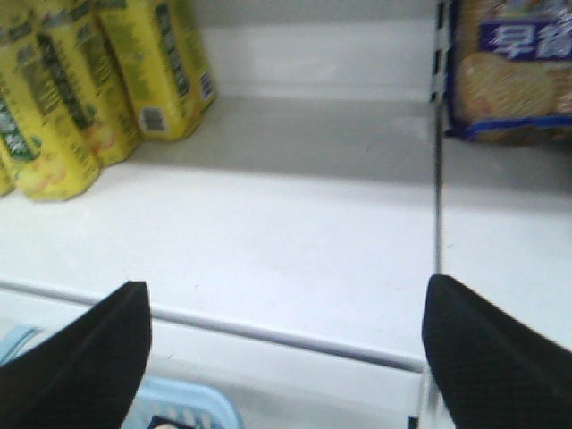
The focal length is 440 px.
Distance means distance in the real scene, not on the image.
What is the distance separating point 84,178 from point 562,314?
0.39 metres

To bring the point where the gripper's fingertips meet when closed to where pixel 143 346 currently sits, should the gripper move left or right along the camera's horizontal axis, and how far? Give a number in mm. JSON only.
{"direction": "left", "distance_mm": 37}

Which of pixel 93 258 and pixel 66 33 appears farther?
pixel 66 33

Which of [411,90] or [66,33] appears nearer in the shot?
[66,33]

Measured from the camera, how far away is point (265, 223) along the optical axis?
0.35 meters

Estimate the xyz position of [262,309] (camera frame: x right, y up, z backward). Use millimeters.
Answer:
(-15, -70, -282)

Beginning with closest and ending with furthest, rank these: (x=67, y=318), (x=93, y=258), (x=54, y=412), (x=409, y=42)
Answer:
(x=54, y=412), (x=67, y=318), (x=93, y=258), (x=409, y=42)

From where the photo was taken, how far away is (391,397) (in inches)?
9.62

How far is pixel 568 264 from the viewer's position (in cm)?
28.2

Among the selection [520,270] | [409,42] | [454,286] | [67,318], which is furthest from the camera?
[409,42]

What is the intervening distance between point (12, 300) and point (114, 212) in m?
0.10

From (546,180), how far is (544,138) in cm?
5.1

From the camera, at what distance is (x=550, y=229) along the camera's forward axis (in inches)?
12.19

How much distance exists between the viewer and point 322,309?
277mm

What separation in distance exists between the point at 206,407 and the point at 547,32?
1.334 ft

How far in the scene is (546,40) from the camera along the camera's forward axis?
347mm

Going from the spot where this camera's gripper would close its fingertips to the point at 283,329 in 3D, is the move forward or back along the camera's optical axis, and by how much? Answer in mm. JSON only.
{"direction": "forward", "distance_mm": 147}

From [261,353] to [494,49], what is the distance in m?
0.30

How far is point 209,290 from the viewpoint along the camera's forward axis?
0.30m

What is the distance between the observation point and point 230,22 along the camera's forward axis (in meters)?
0.51

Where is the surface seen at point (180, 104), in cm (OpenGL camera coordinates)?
(-11.0, 10.1, -46.1)

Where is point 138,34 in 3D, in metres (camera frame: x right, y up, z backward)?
(-0.137, 0.155, -0.412)

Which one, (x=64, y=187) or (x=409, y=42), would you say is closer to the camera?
(x=64, y=187)

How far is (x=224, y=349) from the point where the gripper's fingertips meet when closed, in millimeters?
169

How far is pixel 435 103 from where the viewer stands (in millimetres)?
493

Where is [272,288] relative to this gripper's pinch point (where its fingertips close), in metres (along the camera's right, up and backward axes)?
(-0.009, -0.029, -0.176)

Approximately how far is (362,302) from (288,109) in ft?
0.99
